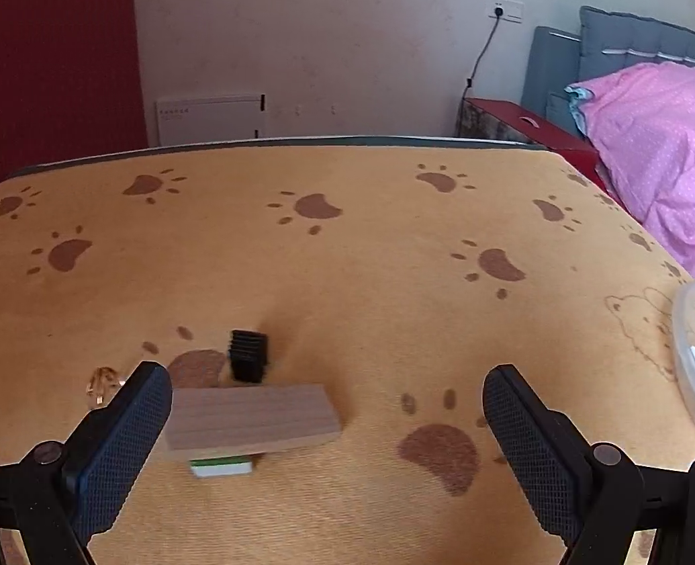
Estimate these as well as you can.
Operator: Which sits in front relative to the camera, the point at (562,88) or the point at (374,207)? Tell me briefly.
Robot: Closer: the point at (374,207)
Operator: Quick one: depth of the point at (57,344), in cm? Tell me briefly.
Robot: 22.0 centimeters, roughly.
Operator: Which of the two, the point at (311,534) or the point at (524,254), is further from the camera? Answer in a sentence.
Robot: The point at (524,254) lies farther out.
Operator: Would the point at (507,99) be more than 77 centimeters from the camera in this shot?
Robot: yes
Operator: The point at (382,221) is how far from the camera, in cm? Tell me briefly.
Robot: 35.6 centimeters from the camera.
